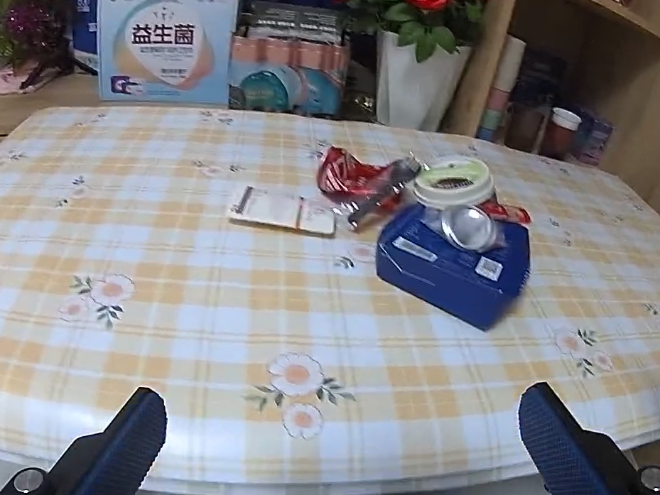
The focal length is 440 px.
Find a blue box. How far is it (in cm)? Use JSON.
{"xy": [470, 285], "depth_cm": 36.9}
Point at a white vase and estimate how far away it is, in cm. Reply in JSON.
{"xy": [415, 93], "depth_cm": 74.2}
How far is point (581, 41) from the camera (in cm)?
94.5
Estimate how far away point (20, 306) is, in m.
0.301
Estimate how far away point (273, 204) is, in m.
0.458
